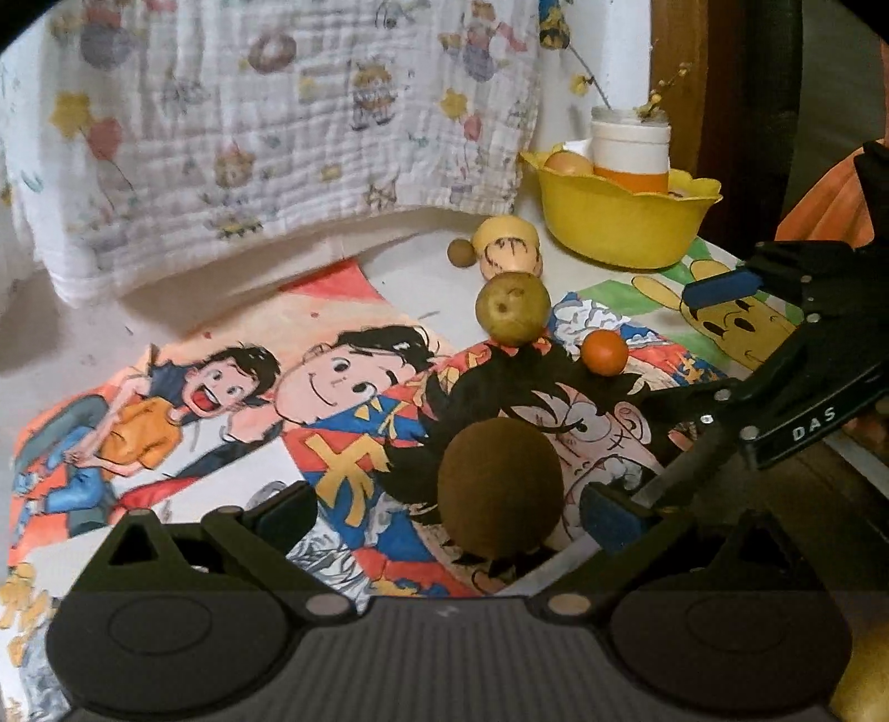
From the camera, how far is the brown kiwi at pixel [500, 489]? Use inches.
about 6.3 inches

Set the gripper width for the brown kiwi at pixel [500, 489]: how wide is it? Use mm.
about 53 millimetres

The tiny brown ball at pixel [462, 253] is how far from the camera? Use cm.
about 38.4 centimetres

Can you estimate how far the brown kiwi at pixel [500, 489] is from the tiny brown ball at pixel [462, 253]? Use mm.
about 281 millimetres

